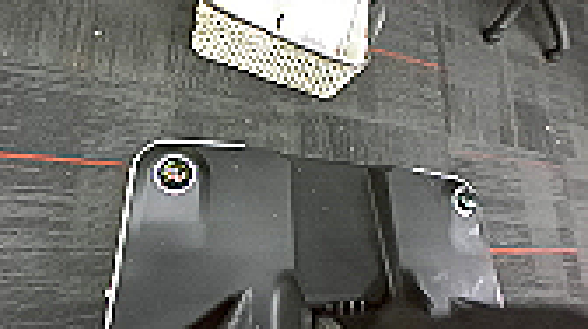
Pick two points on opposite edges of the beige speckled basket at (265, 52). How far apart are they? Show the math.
Actual span: about 36.6 cm
Endpoints: (197, 25), (342, 84)
Span in pixels = sqrt((342 - 197)^2 + (84 - 25)^2) = 157 px
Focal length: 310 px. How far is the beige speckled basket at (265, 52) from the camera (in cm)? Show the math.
Distance from the camera = focal length * actual span / span in pixels = 310 * 36.6 / 157 = 72.3 cm
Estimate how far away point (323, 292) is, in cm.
49.1
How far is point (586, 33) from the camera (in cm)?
160.7
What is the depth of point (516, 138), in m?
1.193
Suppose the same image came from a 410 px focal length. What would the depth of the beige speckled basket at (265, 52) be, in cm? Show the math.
Distance from the camera = focal length * actual span / span in pixels = 410 * 36.6 / 157 = 95.6 cm
